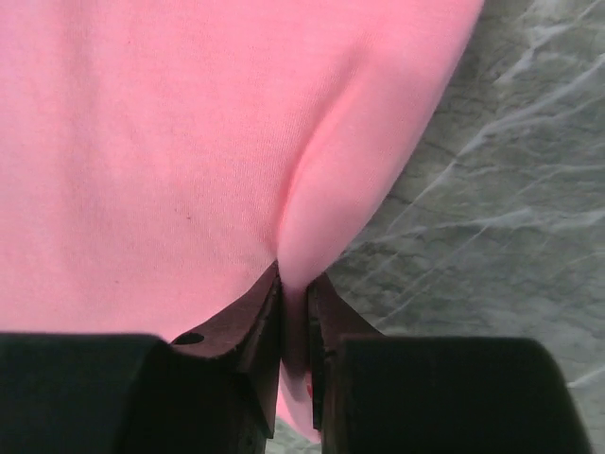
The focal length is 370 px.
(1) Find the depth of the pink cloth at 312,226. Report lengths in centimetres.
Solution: ~12.7 centimetres
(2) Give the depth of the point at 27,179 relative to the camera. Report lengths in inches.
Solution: ~5.4 inches
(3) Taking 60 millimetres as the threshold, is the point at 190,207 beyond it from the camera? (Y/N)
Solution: Y
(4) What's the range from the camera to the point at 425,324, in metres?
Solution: ~0.154 metres
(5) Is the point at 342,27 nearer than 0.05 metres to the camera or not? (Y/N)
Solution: N
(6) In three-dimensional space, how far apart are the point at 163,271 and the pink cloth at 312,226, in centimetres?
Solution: ~6.5 centimetres
